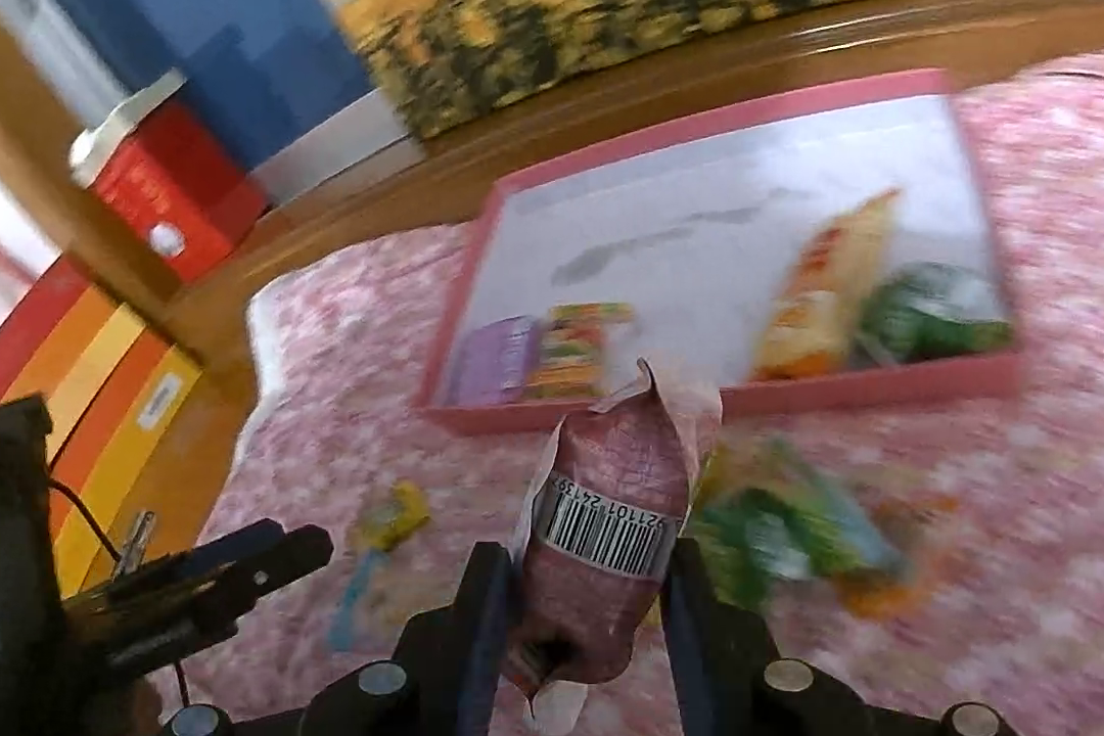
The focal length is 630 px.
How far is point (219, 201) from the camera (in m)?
0.59
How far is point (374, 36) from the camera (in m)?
0.39
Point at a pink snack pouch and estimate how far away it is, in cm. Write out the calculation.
Pixel: (607, 501)
Edge pixels: (522, 515), (666, 567)
Apparent span = sqrt((666 - 522)^2 + (567 - 515)^2) = 153 px
Real span ≈ 2.8 cm
Distance from the camera = focal length * real span / apparent span = 630 * 2.8 / 153 = 11.5 cm
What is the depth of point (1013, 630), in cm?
14.8
